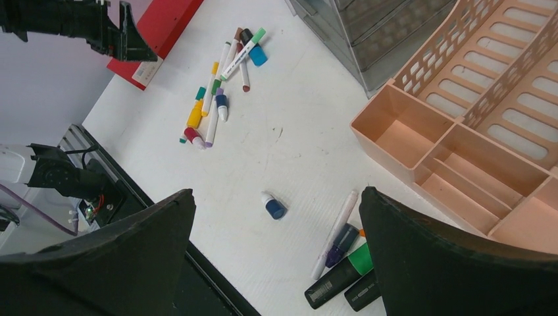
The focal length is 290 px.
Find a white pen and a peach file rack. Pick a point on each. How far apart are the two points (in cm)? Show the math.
White pen: pixel (351, 199), depth ≈ 37.0 cm
Peach file rack: pixel (456, 125), depth ≈ 26.4 cm
Gap across the image ≈ 11.0 cm
Depth gap = 37.0 − 26.4 = 10.6 cm
Distance = √(gap across the image² + depth gap²) = √(11.0² + 10.6²) = 15.3 cm
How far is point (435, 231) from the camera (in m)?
0.087
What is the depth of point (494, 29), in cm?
36.0
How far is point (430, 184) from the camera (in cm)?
32.9
